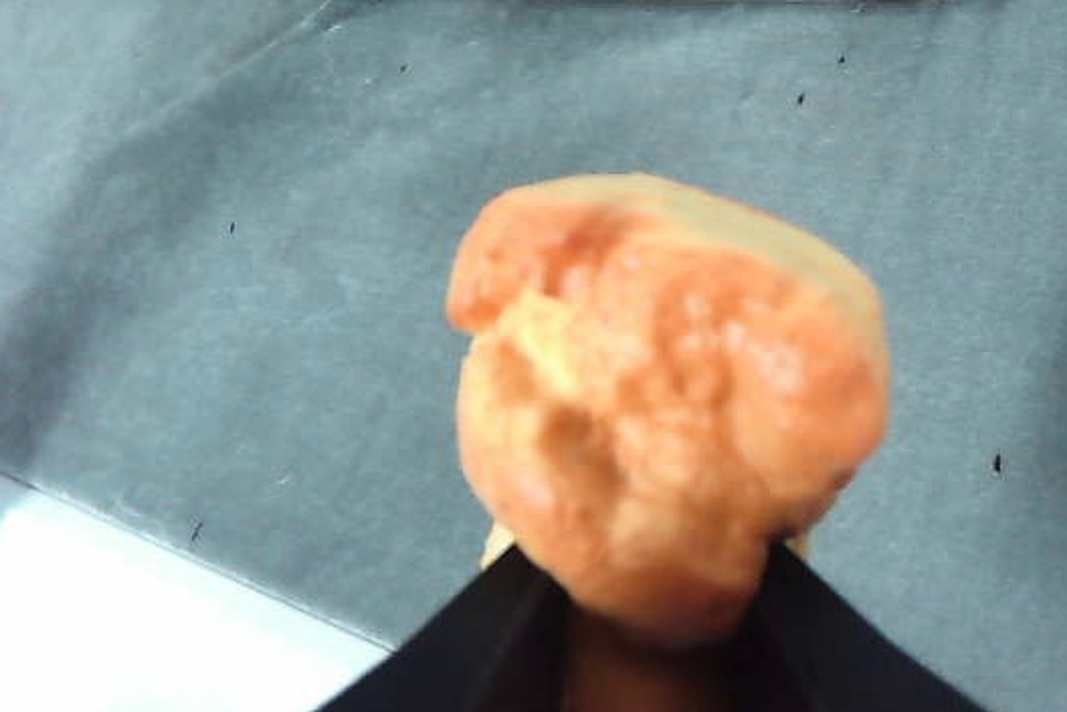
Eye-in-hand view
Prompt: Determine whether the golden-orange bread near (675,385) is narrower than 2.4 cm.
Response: No.

